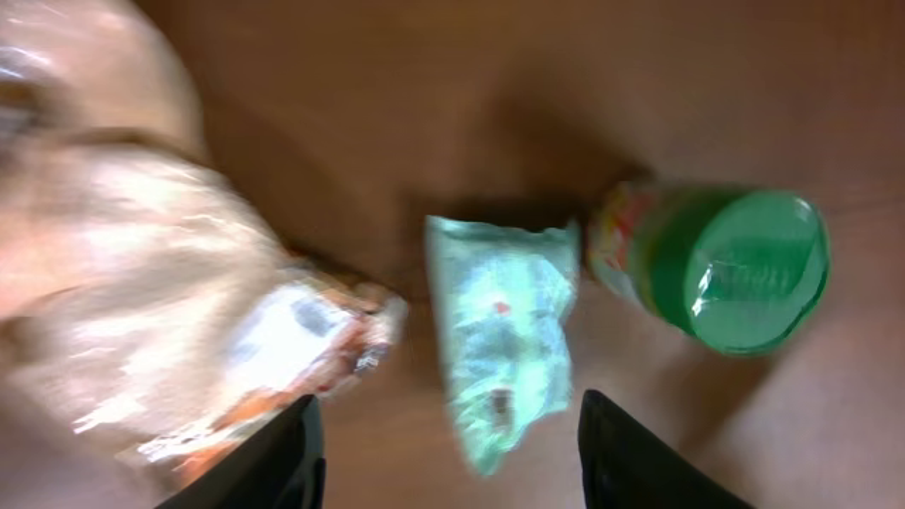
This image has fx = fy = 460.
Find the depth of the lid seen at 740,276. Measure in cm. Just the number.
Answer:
17.4
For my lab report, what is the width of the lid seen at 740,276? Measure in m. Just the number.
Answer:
0.070
